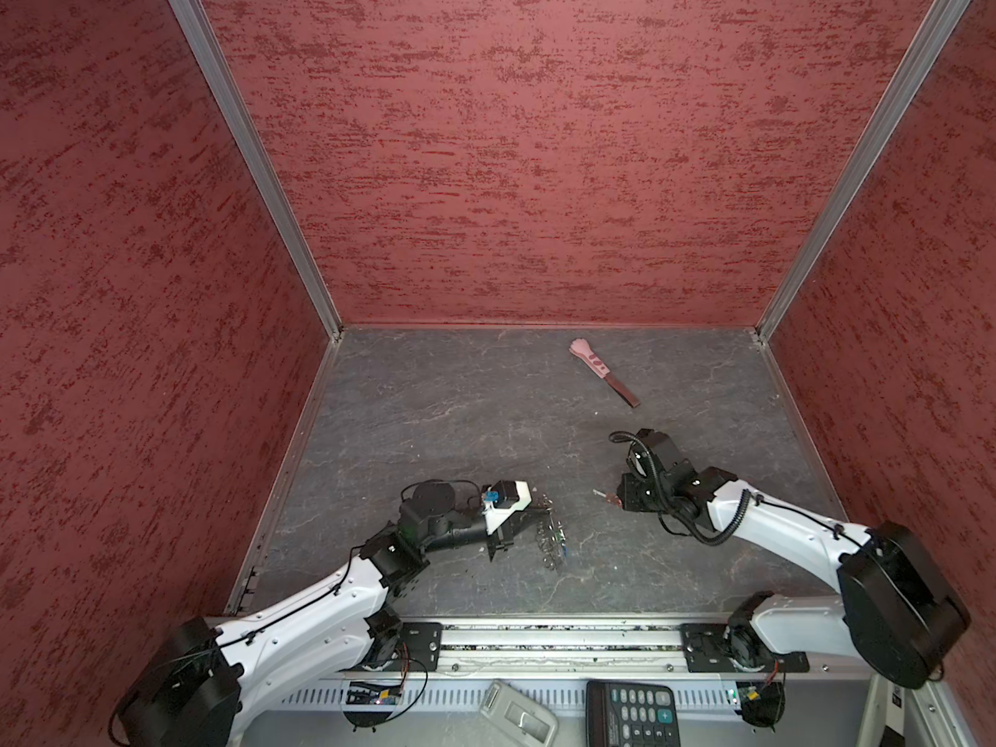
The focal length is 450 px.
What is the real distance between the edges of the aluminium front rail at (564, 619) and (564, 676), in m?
0.08
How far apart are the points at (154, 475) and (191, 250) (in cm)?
36.3
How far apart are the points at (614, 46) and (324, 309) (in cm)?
90.6
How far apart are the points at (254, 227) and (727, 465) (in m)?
1.12
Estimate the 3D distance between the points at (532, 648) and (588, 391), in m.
0.56
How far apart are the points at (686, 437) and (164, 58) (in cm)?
116.4
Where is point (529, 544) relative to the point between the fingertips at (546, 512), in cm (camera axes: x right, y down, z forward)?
-2.8, 10.9, 14.4
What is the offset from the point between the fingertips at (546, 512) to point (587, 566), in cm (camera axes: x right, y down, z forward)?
8.0, 13.9, 11.8
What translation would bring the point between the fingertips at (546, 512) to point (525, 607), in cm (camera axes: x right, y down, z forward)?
-3.6, 19.4, 7.8
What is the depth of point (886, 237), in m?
0.86
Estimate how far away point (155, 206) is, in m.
0.68
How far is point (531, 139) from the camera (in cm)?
88.0
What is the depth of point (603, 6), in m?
0.72
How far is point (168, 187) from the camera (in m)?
0.70
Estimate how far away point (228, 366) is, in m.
0.83
